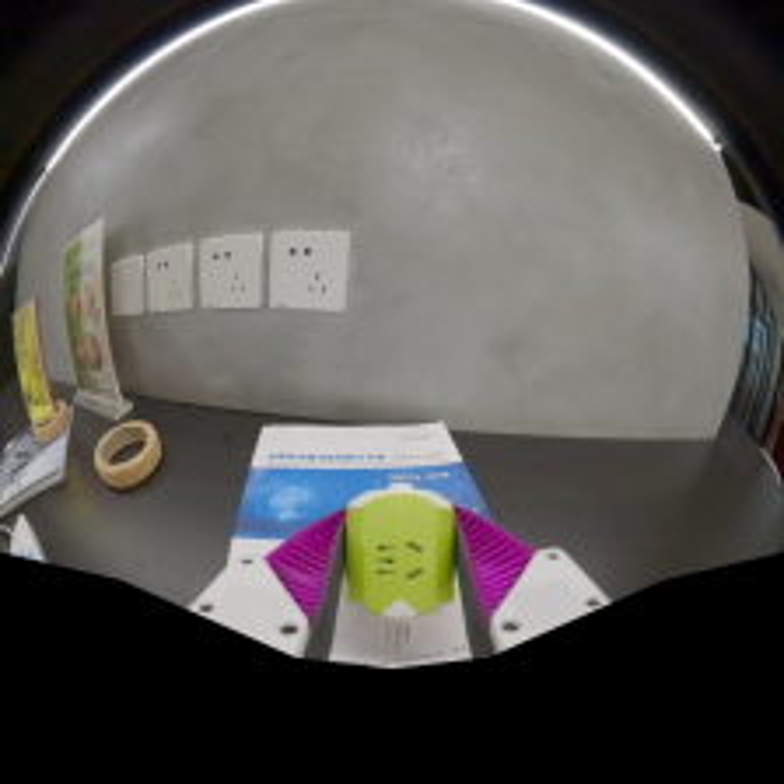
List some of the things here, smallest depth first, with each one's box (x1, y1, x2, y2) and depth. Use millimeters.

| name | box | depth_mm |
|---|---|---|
| blue and white book | [231, 424, 490, 668] | 265 |
| white wall socket | [147, 245, 192, 312] | 294 |
| white wall socket | [200, 234, 262, 308] | 297 |
| white wall socket | [270, 231, 350, 312] | 303 |

